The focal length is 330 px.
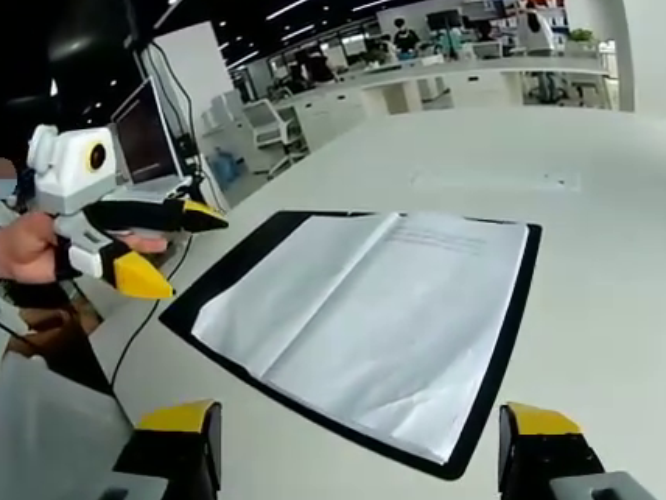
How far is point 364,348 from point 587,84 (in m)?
4.21

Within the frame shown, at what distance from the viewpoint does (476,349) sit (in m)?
0.24

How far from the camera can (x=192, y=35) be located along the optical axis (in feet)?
12.45

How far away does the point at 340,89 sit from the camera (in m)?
2.63

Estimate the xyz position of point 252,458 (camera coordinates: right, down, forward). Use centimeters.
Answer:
(-7.0, 17.3, 23.0)

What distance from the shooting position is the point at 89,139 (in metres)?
0.20

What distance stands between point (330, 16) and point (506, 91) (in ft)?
13.85

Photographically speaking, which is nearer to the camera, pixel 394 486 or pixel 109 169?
pixel 394 486

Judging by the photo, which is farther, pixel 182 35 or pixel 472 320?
pixel 182 35

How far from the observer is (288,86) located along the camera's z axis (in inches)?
188.64

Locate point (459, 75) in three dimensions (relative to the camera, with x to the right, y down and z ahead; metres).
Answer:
(0.892, -1.278, 2.016)

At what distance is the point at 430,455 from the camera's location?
7.35 inches

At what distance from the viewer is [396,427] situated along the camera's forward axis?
20.6 centimetres

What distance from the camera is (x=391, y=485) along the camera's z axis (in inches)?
7.14

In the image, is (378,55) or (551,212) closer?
(551,212)

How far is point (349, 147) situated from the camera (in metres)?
0.93

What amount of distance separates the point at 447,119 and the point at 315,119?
2.22 meters

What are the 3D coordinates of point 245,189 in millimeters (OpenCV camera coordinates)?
(-987, -684, 3560)

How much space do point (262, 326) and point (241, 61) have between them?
18.527ft

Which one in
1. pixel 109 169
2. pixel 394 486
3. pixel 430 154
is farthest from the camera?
pixel 430 154

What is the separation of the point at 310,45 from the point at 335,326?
5812mm

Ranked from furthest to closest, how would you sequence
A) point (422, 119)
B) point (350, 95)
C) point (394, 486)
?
1. point (350, 95)
2. point (422, 119)
3. point (394, 486)

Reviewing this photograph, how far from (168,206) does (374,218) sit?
29.7 cm
